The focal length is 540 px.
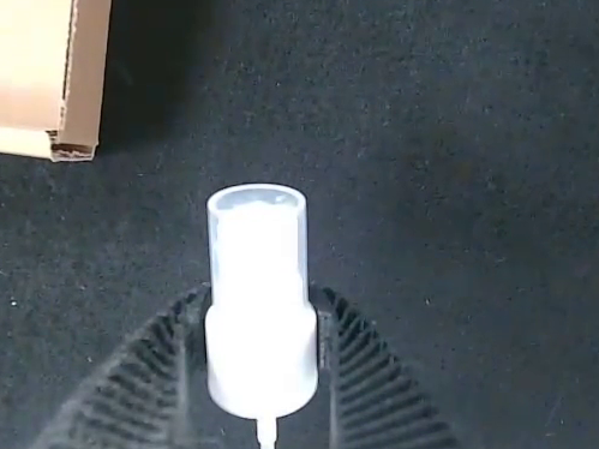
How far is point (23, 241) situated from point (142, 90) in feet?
0.247

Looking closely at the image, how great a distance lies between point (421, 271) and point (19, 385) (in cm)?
17.1

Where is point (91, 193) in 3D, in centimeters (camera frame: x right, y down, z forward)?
(-8.2, -1.2, 21.5)

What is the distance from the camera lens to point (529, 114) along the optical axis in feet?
0.755

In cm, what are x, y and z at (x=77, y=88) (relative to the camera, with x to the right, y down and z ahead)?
(-7.4, -4.6, 18.3)

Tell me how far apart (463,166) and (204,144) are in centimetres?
10.8

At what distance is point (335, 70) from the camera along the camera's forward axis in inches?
8.82

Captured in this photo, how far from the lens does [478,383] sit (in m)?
0.238

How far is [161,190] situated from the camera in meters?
0.218

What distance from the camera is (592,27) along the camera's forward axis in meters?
0.229

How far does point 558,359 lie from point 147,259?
18.2cm

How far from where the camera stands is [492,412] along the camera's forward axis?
0.240 metres

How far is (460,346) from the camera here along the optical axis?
23.5 centimetres

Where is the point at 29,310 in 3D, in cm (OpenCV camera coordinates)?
(-10.8, 3.4, 21.6)

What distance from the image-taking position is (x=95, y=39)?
0.642 feet

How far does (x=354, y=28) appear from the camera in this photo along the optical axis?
220mm

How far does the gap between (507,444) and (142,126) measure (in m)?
0.207

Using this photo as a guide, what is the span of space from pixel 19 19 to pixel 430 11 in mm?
160
